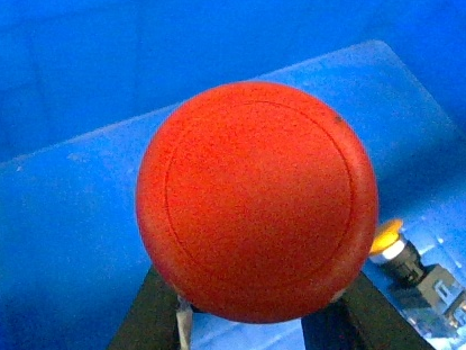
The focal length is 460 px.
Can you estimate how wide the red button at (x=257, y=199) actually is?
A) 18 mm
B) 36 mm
B) 36 mm
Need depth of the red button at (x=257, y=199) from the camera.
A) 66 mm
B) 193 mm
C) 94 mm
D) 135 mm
A) 66 mm
